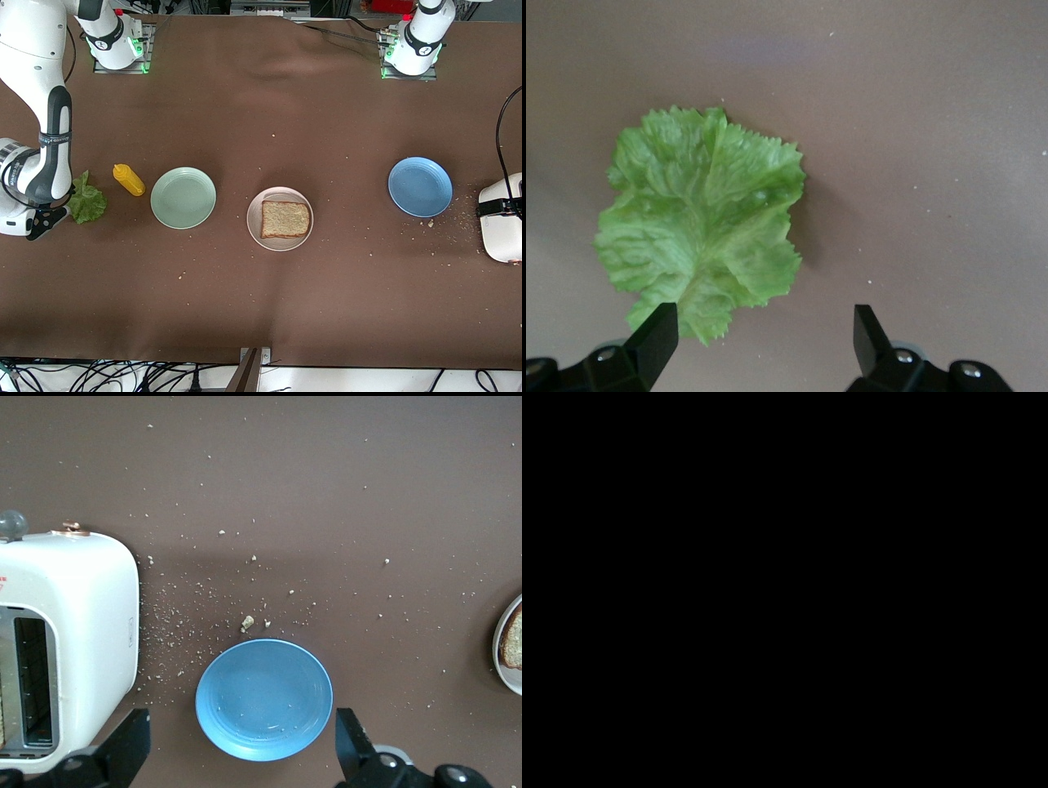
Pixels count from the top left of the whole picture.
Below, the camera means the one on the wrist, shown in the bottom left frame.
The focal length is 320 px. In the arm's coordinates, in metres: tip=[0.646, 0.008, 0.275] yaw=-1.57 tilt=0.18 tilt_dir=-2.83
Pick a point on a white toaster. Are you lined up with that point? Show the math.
White toaster: at (74, 633)
Going straight down, the gripper lands at: (244, 588)
Gap right in the picture ≈ -0.147 m
Gap up in the picture ≈ 0.004 m
Picture right, in the arm's axes = (cos(yaw), sin(yaw)) = (cos(-1.57), sin(-1.57)) = (0.001, -1.000)
Picture up, in the arm's axes = (-sin(yaw), cos(yaw)) = (1.000, 0.001)
Move = gap right × picture right + gap up × picture up = -0.147 × (0.001, -1.000) + 0.004 × (1.000, 0.001) = (0.004, 0.147) m
New position = tip + move = (0.646, 0.008) + (0.004, 0.147) = (0.650, 0.155) m
Length of the move = √(0.004² + 0.147²) = 0.147 m
Lined up (within 0.02 m)? 0.147 ≥ 0.02, so no
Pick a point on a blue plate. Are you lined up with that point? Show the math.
Blue plate: at (262, 699)
Going straight down, the gripper lands at: (244, 588)
Gap right in the picture ≈ 0.022 m
Gap up in the picture ≈ -0.170 m
Picture right, in the arm's axes = (cos(yaw), sin(yaw)) = (cos(-1.57), sin(-1.57)) = (0.001, -1.000)
Picture up, in the arm's axes = (-sin(yaw), cos(yaw)) = (1.000, 0.001)
Move = gap right × picture right + gap up × picture up = 0.022 × (0.001, -1.000) + (-0.170) × (1.000, 0.001) = (-0.170, -0.022) m
New position = tip + move = (0.646, 0.008) + (-0.170, -0.022) = (0.476, -0.014) m
Length of the move = √((-0.170)² + (-0.022)²) = 0.171 m
Lined up (within 0.02 m)? 0.171 ≥ 0.02, so no
